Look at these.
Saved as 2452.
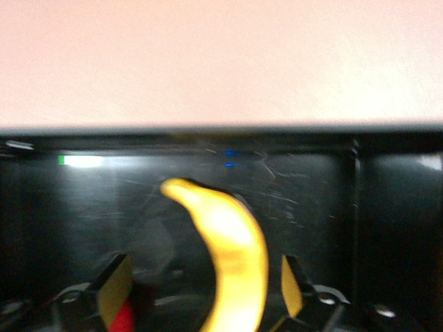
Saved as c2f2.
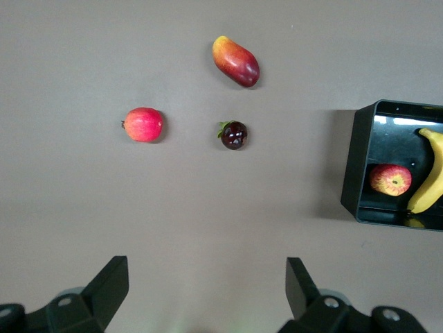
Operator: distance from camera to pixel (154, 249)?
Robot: Roughly 66.0 cm
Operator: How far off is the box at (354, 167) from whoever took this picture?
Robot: Roughly 57.4 cm
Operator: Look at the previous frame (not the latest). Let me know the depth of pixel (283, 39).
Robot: Roughly 21.4 cm
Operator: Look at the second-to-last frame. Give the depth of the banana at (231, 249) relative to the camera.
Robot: Roughly 19.7 cm
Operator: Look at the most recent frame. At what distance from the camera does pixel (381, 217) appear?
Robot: Roughly 56.8 cm
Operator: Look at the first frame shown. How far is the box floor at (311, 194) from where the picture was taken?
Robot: Roughly 22.0 cm
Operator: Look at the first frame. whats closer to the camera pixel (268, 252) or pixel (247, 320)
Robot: Pixel (247, 320)
